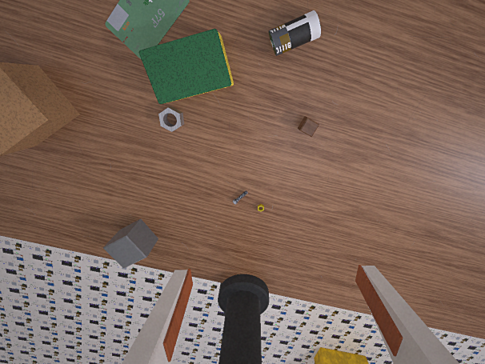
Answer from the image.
Q1. Before grasping the card, does the gripper need to go left? Return a boolean.
A1. True

Q2. How far is the nut at (166,122) displaced vertically from the end effector's aim, in the end effector frame, in centimetres?
A2. 5.2 up

Q3. Is the bolt on the gripper's line, within 5 centimeters? Return a boolean.
A3. False

Q4. Approach-axis distance from fingertips to the card, please. Answer in centimetres.
A4. 20.1

Q5. How far does the nut at (166,122) lie from the point of view of this shot, in centimetres?
A5. 28.1

Q6. Is the gripper more to the left than the block at (131,243) is? Return a boolean.
A6. False

Q7. What's the depth of the box at (29,107) in this frame, in centimetres?
A7. 23.6

Q8. What lateral offset separates the nut at (166,122) from the gripper's fingertips, in centimetres?
A8. 12.2 to the left

